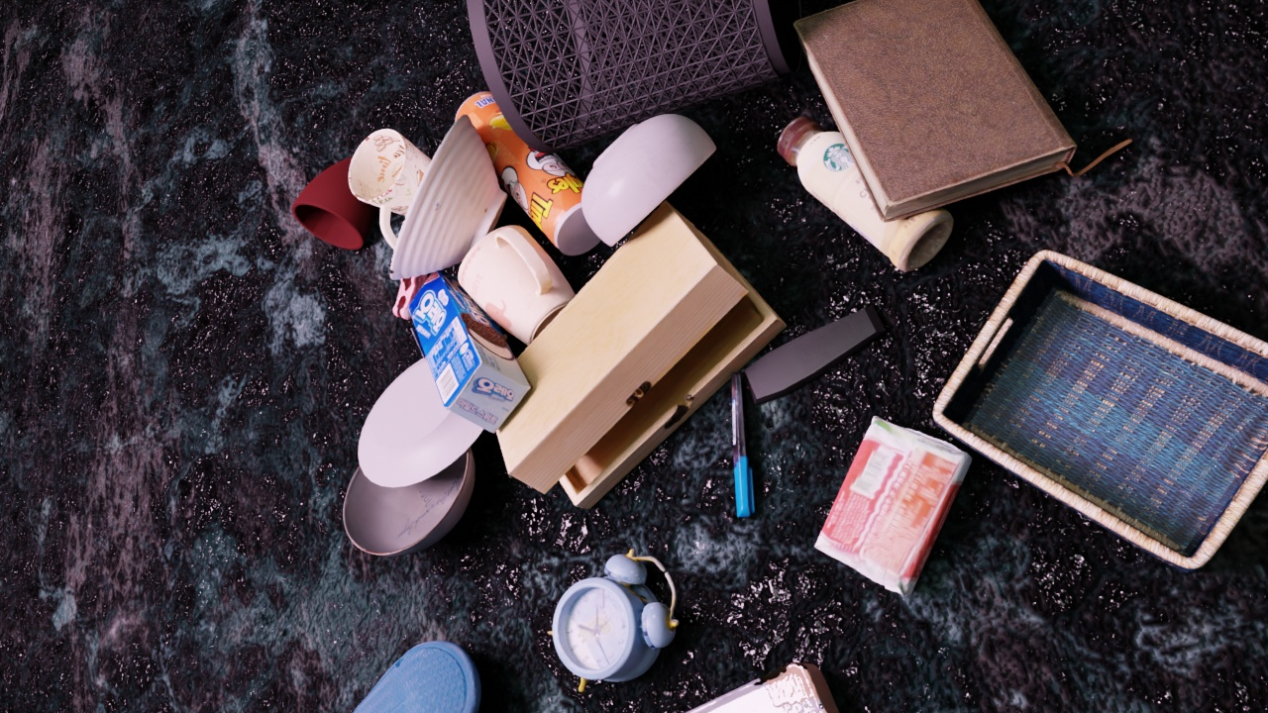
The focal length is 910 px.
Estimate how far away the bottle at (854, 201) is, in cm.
74.6
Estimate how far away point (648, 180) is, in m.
0.78
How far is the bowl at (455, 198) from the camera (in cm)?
90.0
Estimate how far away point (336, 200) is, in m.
1.02
